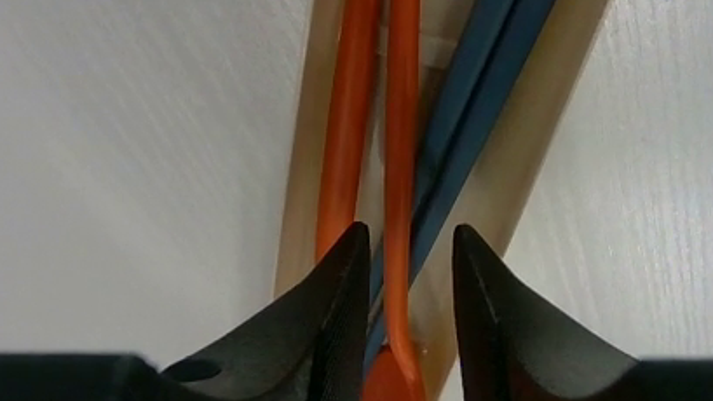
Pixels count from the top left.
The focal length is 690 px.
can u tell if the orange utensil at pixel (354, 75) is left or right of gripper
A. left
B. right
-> A
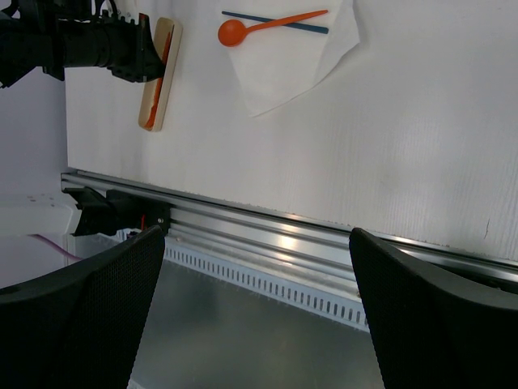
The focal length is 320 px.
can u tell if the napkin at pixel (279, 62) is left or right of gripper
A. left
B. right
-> B
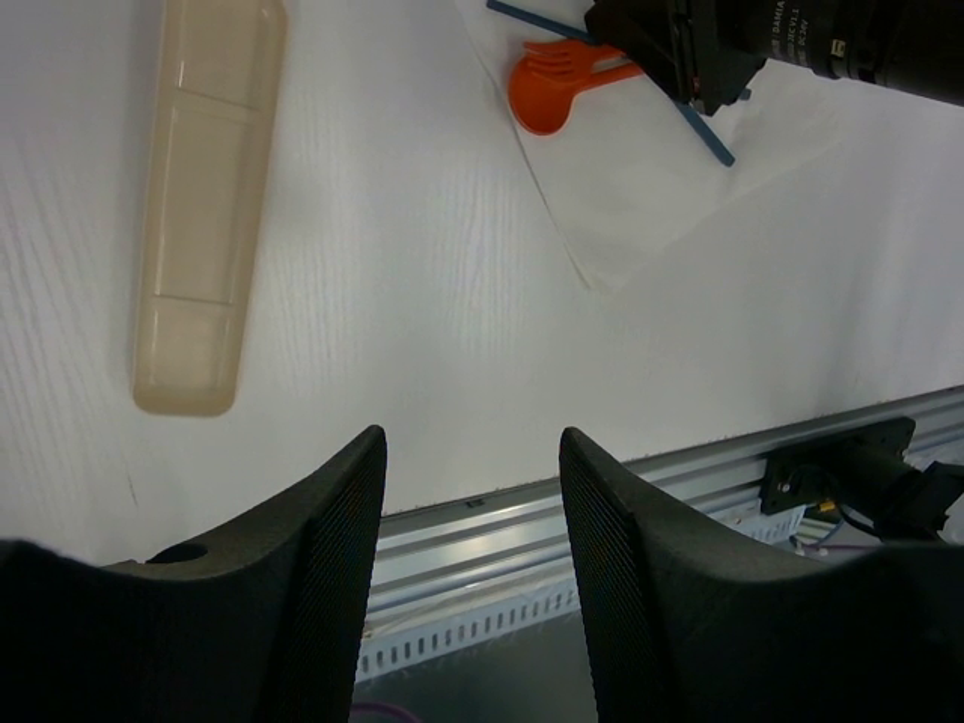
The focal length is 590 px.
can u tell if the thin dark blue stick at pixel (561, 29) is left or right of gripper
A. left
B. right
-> B
